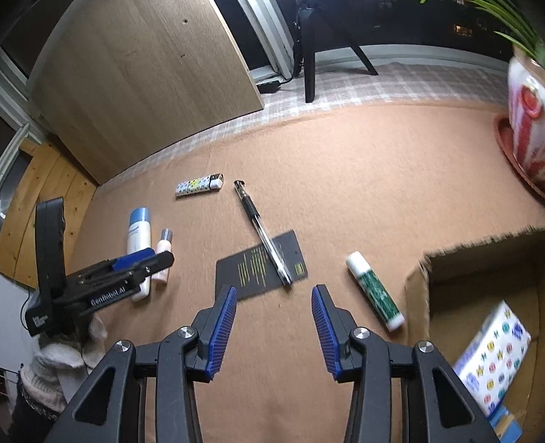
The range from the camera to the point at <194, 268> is 24.5cm.
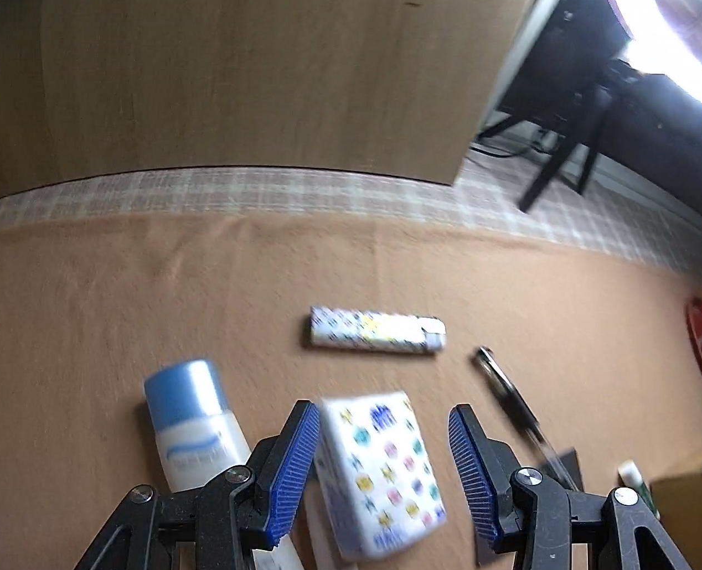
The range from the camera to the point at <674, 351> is 25.7cm.
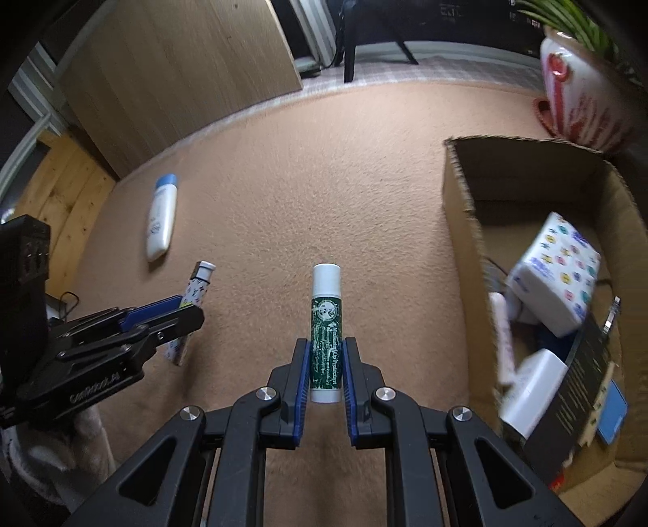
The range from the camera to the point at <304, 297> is 18.9cm.
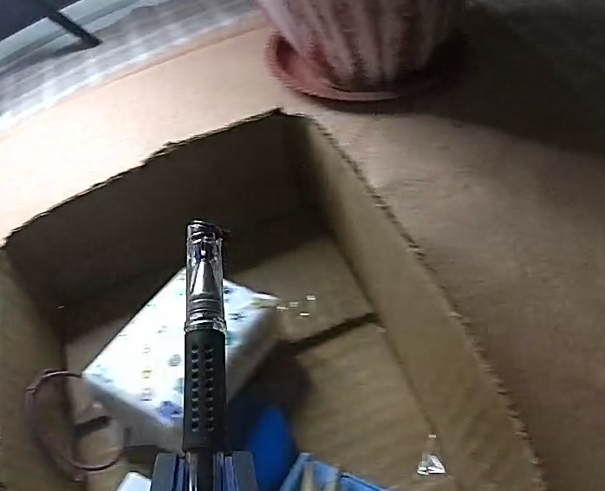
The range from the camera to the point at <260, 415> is 21.0cm.
